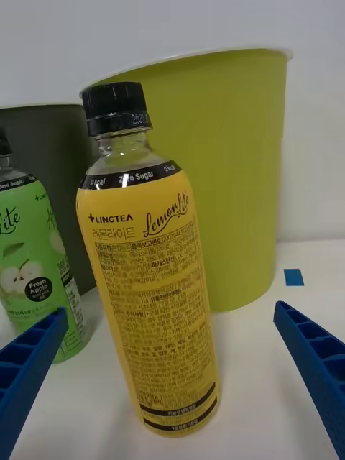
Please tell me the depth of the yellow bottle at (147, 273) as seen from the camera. Approximately 0.134 m
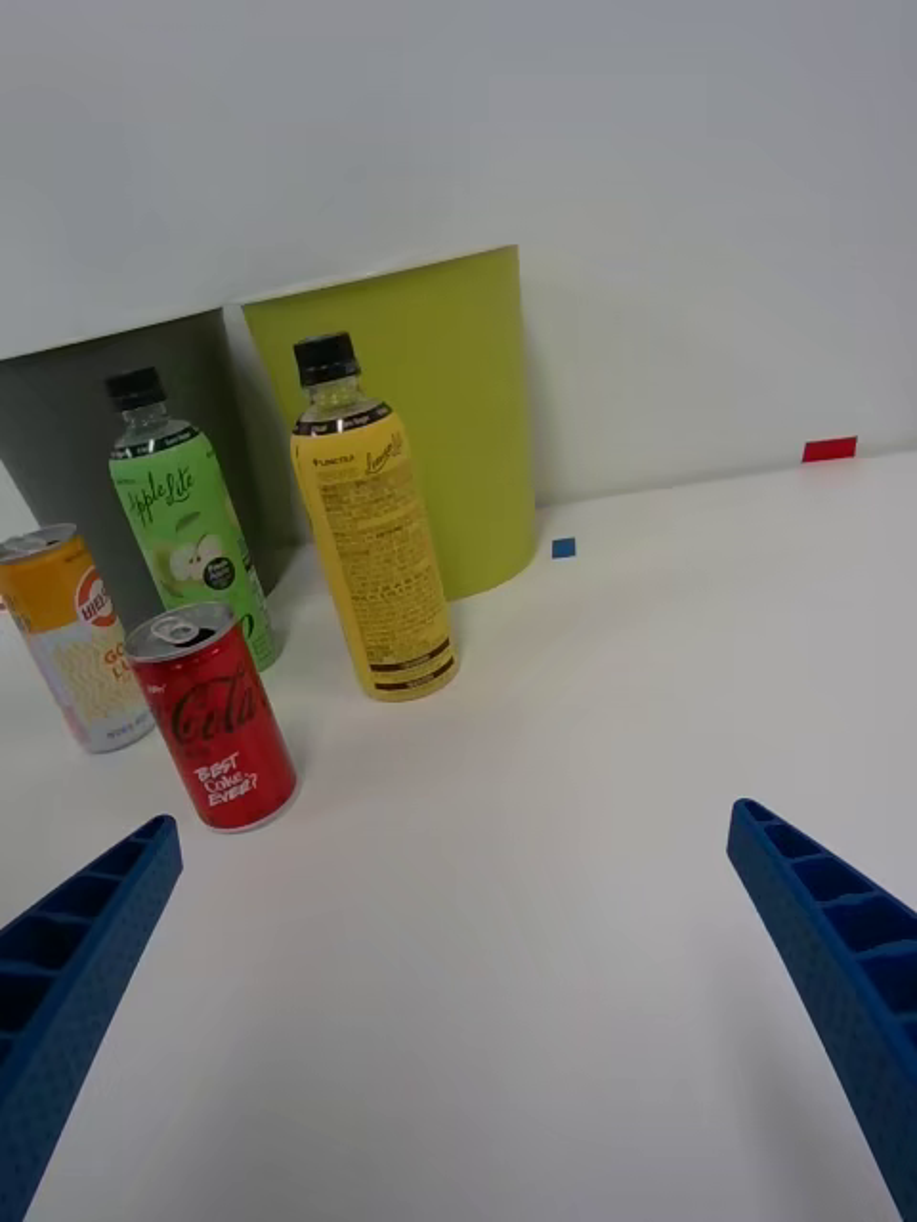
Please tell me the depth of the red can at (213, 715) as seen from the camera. Approximately 0.342 m
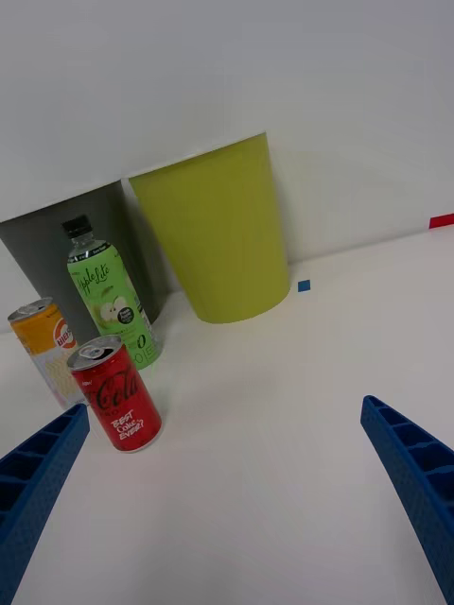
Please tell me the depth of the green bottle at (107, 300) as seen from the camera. Approximately 0.448 m
